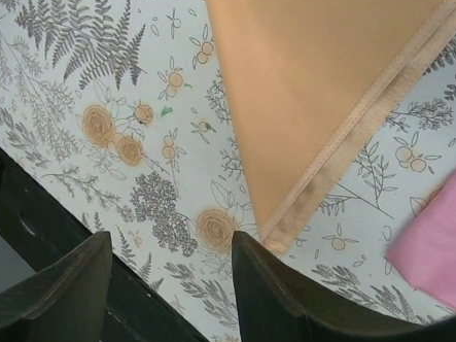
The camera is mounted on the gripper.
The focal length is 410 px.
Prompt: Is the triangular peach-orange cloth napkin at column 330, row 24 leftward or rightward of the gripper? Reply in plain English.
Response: For the triangular peach-orange cloth napkin, it's right.

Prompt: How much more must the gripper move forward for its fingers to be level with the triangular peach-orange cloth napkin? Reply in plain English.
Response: I'd say 6.0 inches.

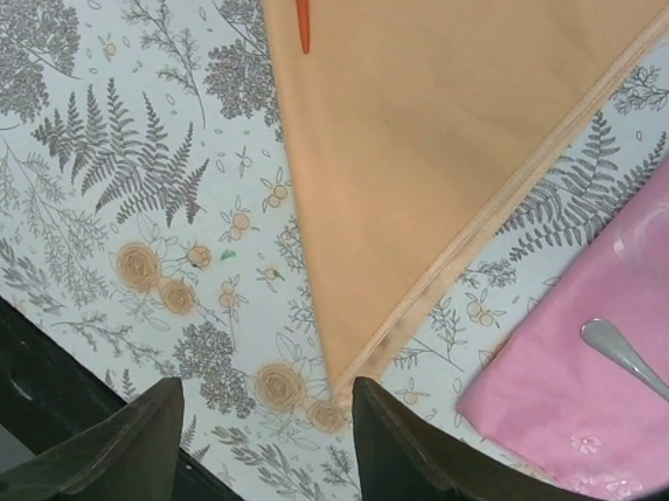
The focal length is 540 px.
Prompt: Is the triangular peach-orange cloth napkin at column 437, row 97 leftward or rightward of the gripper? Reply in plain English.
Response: For the triangular peach-orange cloth napkin, it's right.

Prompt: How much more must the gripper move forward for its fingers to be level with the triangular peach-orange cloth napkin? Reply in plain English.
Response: I'd say 8.9 inches.

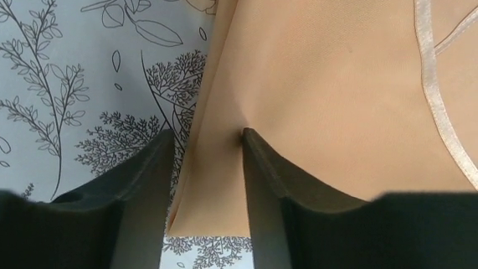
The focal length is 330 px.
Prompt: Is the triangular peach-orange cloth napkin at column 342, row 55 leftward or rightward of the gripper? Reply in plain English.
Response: For the triangular peach-orange cloth napkin, it's right.

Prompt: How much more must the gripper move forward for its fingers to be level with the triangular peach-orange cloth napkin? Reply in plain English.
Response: I'd say 1.2 inches.

